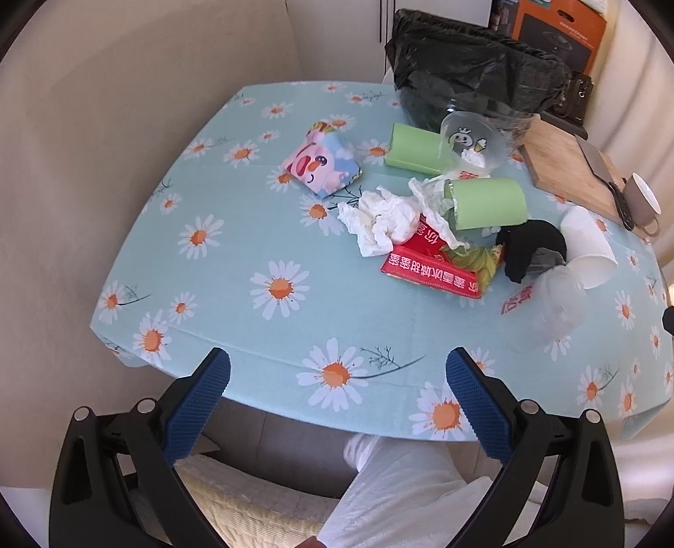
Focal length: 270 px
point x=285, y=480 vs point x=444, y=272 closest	point x=444, y=272
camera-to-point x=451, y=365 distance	0.101 meters
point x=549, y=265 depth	0.210 meters
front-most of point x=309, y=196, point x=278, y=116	point x=309, y=196
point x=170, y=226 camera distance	0.307 meters
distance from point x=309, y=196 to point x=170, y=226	0.195 meters
